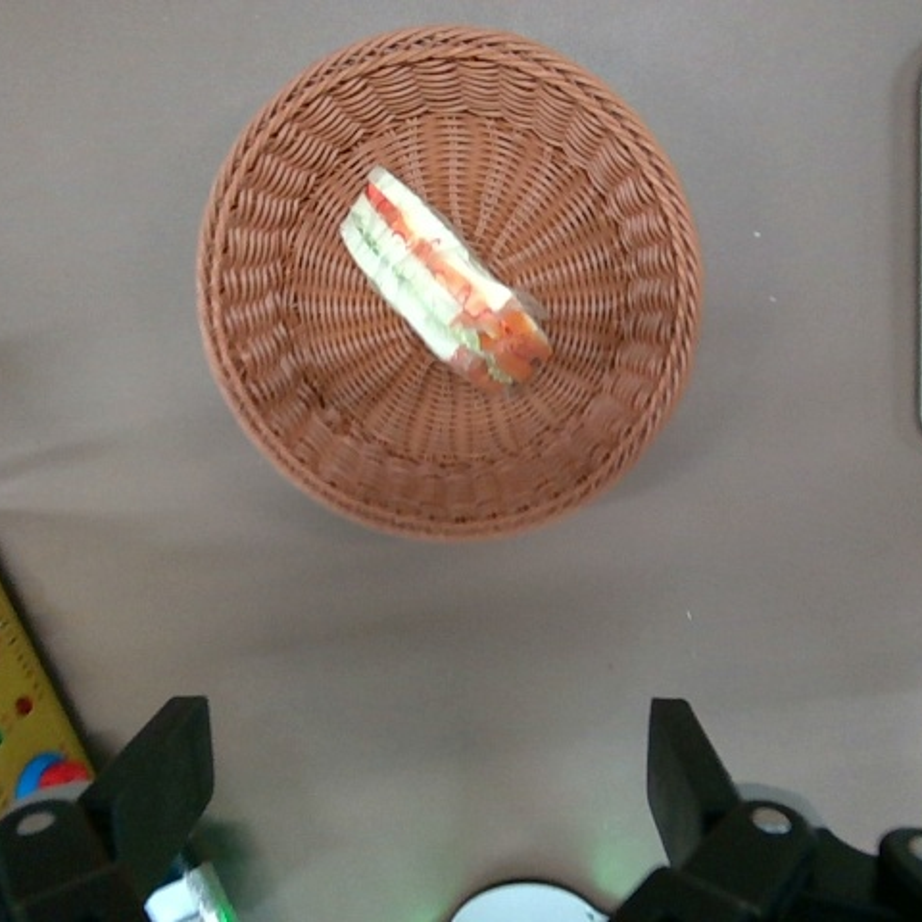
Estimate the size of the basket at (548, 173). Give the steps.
Physical size ≈ 28.9 cm
Edges: (268, 103), (628, 463)
Size in pixels = √((628 − 268)² + (463 − 103)²) = 509 px
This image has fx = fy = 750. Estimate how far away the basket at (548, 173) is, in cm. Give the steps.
Depth = focal length × physical size ÷ size in pixels = 750 × 28.9 ÷ 509 = 42.6 cm
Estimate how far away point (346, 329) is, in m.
0.482
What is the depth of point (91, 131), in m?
0.454
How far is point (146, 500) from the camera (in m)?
0.536
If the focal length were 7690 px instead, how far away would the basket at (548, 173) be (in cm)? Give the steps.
Depth = focal length × physical size ÷ size in pixels = 7690 × 28.9 ÷ 509 = 436.6 cm
